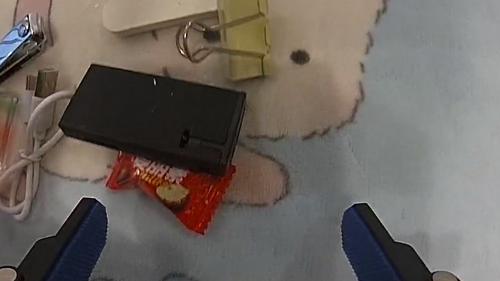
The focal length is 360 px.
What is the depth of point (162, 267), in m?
0.13
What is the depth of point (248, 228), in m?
0.13
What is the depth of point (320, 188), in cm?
13.1
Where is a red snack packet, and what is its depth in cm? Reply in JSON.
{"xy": [193, 197], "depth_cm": 12.8}
